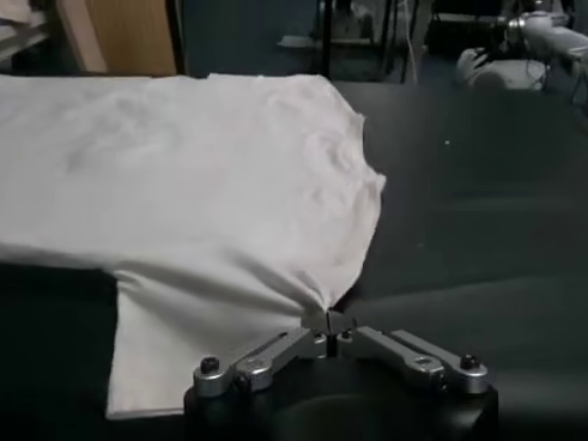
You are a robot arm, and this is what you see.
Prompt: Work out how much farther pixel x=272, y=30 lies from the camera than pixel x=501, y=136 does. Use metres.
Response: 3.39 meters

Prompt: How far into the scene is pixel x=311, y=46, counting from the camera (metres)?
Response: 3.59 meters

Prompt: In this picture, how far from the camera is pixel x=137, y=54 (metres)?
Response: 1.98 meters

Prompt: From this vantage point, how far off is pixel x=198, y=48 (metres)?
Response: 3.49 meters

Prompt: Distance of pixel x=522, y=136 from the lens (metres)?
Response: 0.55 meters

Prompt: Tell me how far into the scene pixel x=375, y=249 sits, measured from the camera. Use metres.
Response: 0.37 meters

Prompt: Give the 3D distance separating pixel x=272, y=30 and pixel x=137, y=54. Use metres.
Response: 2.30 meters

Prompt: Straight-line distance, pixel x=311, y=46 to pixel x=501, y=136 (metres)?
Response: 3.38 meters

